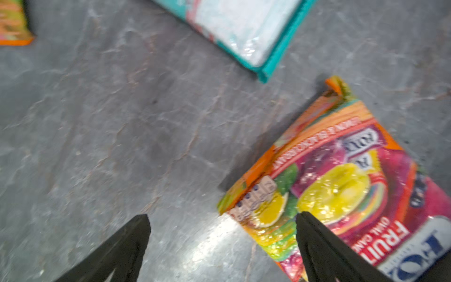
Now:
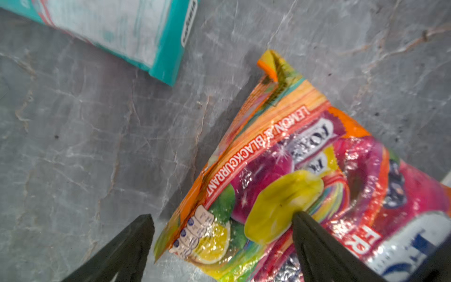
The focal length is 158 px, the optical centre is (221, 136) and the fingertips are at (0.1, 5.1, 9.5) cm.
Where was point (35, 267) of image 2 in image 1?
[99, 208]
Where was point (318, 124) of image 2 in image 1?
[366, 132]
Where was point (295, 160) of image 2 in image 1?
[348, 154]
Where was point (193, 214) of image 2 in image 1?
[258, 182]
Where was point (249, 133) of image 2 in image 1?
[315, 127]
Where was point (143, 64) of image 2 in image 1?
[249, 62]
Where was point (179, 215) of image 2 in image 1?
[244, 181]
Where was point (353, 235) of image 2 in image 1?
[388, 229]
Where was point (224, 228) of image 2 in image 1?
[281, 198]
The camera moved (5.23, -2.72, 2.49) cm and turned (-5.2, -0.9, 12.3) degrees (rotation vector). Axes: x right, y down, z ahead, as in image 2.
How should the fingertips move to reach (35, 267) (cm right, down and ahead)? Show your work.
In image 1: (99, 208)
Lens distortion: small
Without the rotation = (99, 208) rotated by (5.2, 0.9, -12.3) degrees = (124, 213)
Disparity in x = 124 - 35 = 89 px
Pixels from centre = 124 - 221 = -97 px
Depth = (focal length · move right - pixels from centre · move ahead) / disparity = (158 · 5.23 - (-97) · 2.49) / 89 = (826.34 - (-241.53)) / 89 = 1067.87 / 89 = 12.0 cm
Right of the camera ≈ -14.2 cm
Down from the camera ≈ 9.3 cm
Offset = (right, down, depth) - fingertips = (-14.2, 9.3, 12.0) - (0.1, 5.1, 9.5) = (-14.3, 4.2, 2.5) cm
Between the fingers? no
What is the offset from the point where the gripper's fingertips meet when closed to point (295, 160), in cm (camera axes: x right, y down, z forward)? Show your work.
In image 1: (348, 154)
Lens distortion: small
Without the rotation = (348, 154) rotated by (5.2, 0.9, -12.3) degrees = (352, 112)
Disparity in x = 352 - 295 = 57 px
Pixels from centre = 352 - 221 = 131 px
Depth = (focal length · move right - pixels from centre · move ahead) / disparity = (158 · 5.23 - 131 · 2.49) / 57 = (826.34 - 326.19) / 57 = 500.15 / 57 = 8.8 cm
Right of the camera = (x - centre x) · depth / focal length = (295 - 221) · 8.8 / 158 = 4.1 cm
Down from the camera = (y - centre y) · depth / focal length = (160 - 136) · 8.8 / 158 = 1.3 cm
Offset = (right, down, depth) - fingertips = (4.1, 1.3, 8.8) - (0.1, 5.1, 9.5) = (4.0, -3.8, -0.7) cm
Between the fingers? no
